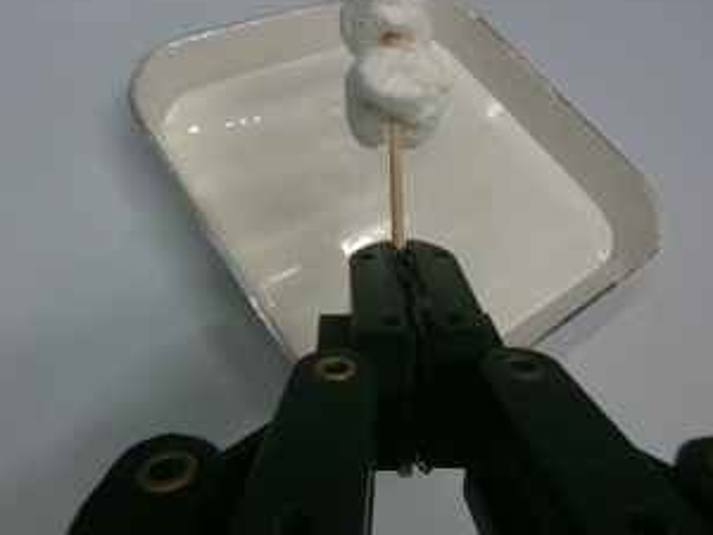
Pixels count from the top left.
Prompt: I'm trying to figure out how much farther back the spot at pixel (124, 210) is than the spot at pixel (65, 457). Any idea?
Response: 3.7 cm

Prompt: what depth is the spot at pixel (310, 305) at
Response: 16.0 cm

Prompt: The spot at pixel (490, 148) is how far from the camera?
Response: 21.0 cm

Prompt: depth from camera for the spot at pixel (631, 412)
Response: 16.7 cm

Prompt: What's the range from the camera to the spot at pixel (74, 53)?
Response: 19.2 cm

Prompt: What's the distance to the spot at pixel (17, 312) from the camera position?
Response: 14.1 cm

Prompt: how far the spot at pixel (124, 210) from the spot at pixel (310, 305)
Response: 6.7 cm

